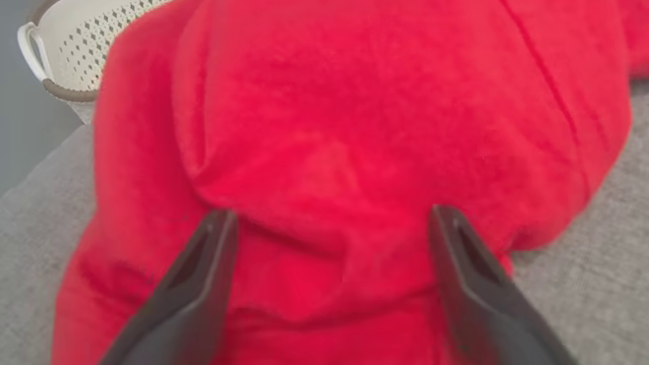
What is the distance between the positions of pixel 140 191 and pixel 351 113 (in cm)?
5.5

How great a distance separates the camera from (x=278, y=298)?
3.87 inches

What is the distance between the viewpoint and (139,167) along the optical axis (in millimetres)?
121

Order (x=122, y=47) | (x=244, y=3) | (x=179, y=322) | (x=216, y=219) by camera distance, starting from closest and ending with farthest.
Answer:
1. (x=179, y=322)
2. (x=216, y=219)
3. (x=244, y=3)
4. (x=122, y=47)

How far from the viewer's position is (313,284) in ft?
0.33

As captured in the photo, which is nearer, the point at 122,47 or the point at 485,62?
the point at 485,62

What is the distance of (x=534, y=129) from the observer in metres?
0.10

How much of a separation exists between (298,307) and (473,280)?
36mm

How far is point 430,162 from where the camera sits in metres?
0.10

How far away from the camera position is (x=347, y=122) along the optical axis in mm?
104

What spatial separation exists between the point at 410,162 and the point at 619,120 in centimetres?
4.6

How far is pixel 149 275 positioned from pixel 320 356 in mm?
41

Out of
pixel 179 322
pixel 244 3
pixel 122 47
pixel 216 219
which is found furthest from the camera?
pixel 122 47

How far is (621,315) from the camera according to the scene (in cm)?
9.0

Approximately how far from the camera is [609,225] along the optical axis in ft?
0.33

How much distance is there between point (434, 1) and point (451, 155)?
3.6 cm

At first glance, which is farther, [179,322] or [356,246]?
[356,246]

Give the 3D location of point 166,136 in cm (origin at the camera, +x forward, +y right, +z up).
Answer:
(12.6, -4.1, 1.2)

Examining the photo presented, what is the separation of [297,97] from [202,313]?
0.05 metres

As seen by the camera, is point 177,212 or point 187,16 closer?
point 177,212

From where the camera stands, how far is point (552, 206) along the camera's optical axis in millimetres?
93

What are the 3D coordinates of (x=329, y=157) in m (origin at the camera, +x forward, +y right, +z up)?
(0.104, 0.001, 0.005)

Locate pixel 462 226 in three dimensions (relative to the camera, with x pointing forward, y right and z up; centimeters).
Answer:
(9.0, 2.6, -0.8)
